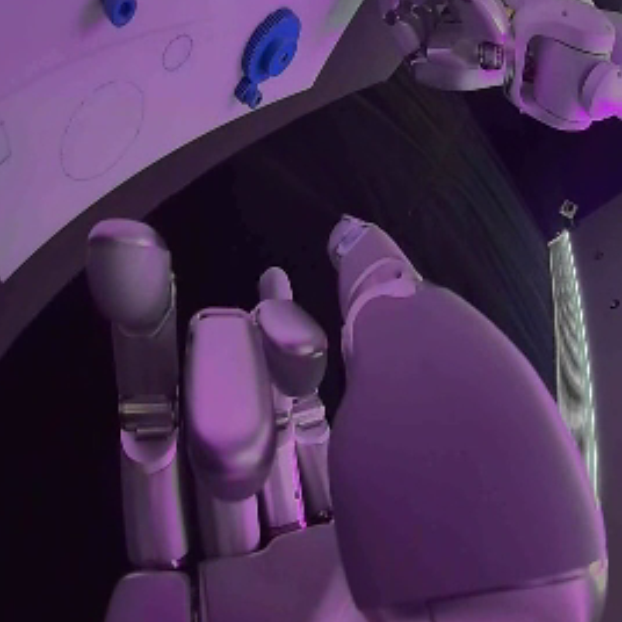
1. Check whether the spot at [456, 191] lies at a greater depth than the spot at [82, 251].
yes
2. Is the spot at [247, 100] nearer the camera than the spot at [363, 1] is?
yes
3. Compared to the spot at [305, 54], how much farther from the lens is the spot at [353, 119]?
926 millimetres
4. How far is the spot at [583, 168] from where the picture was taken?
1777 millimetres
